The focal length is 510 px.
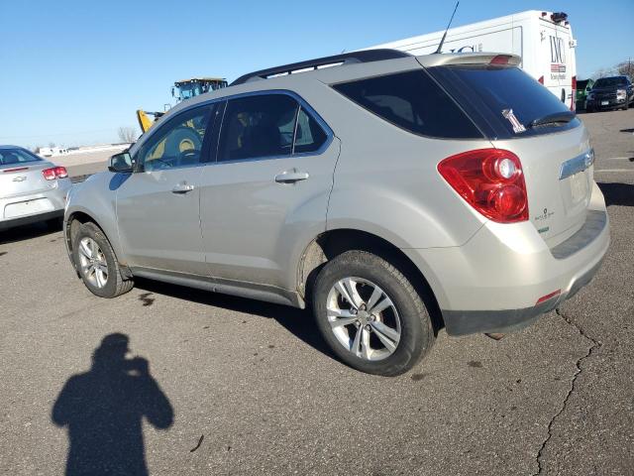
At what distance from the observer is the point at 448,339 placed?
3.46 m

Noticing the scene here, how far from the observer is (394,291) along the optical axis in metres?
2.82

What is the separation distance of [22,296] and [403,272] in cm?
455

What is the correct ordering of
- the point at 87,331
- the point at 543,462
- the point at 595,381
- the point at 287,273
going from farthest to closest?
the point at 87,331
the point at 287,273
the point at 595,381
the point at 543,462

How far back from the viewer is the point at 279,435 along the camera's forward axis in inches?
104

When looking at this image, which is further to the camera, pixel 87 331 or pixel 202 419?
pixel 87 331

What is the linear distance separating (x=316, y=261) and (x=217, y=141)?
1.21 m

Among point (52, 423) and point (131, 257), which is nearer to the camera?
point (52, 423)

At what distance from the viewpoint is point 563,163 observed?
279cm

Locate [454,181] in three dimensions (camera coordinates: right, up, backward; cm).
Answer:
(69, 28, -254)

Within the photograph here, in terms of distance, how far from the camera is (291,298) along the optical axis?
336cm

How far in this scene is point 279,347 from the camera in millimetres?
3615

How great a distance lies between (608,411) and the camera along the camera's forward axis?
99.6 inches

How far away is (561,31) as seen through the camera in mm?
10648

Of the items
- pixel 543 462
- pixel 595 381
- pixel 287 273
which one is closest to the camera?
pixel 543 462

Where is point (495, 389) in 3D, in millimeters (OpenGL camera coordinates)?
(1005, -849, -2842)

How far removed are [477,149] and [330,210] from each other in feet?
2.91

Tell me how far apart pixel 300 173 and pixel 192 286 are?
1559 millimetres

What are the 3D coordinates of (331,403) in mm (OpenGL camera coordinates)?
(82, -937, -2873)

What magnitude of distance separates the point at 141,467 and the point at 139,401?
64 centimetres

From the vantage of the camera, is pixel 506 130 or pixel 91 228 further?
pixel 91 228

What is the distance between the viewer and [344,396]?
2.93 meters

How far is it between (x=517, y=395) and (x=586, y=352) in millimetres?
666
